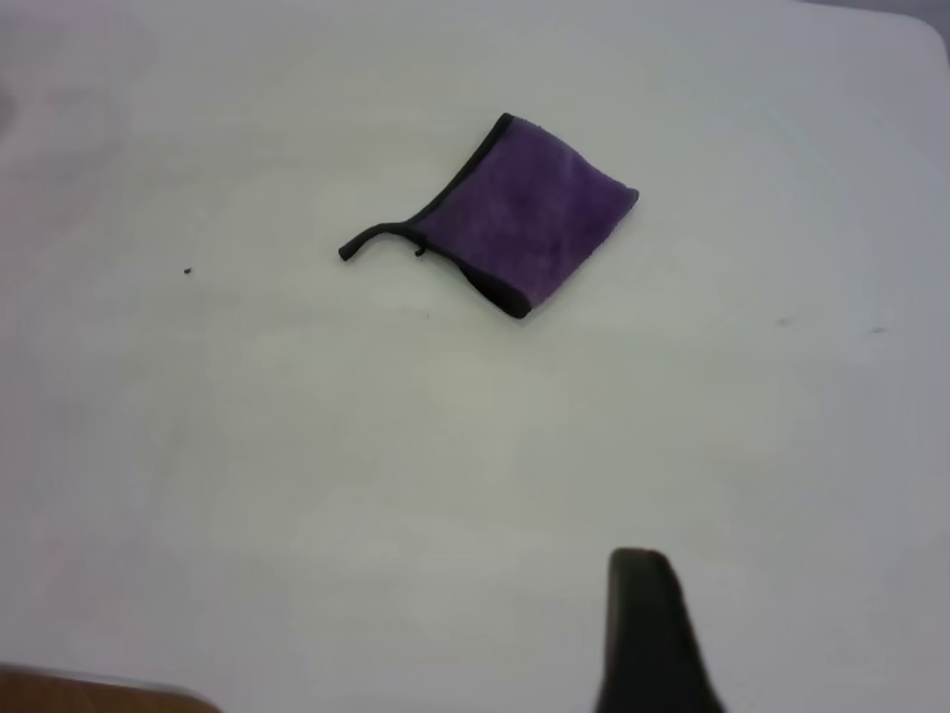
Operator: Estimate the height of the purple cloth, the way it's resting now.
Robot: 17 mm
